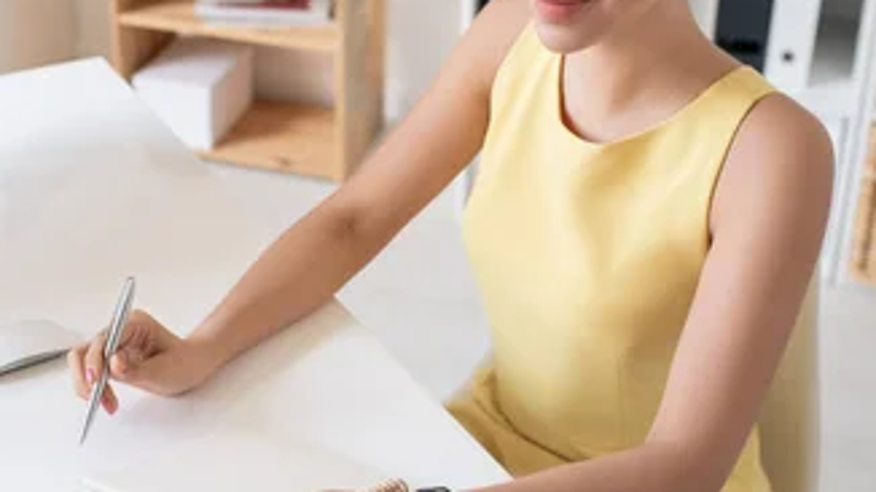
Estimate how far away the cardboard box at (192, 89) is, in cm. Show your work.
Opposite edges: (167, 126), (248, 48)
Physical size ~ 24.7 cm
Apparent size = sqrt((248 - 167)**2 + (126 - 48)**2) = 112 px
Focal length ~ 1540 px
Distance from the camera = focal length * physical size / apparent size = 1540 * 24.7 / 112 = 339.6 cm
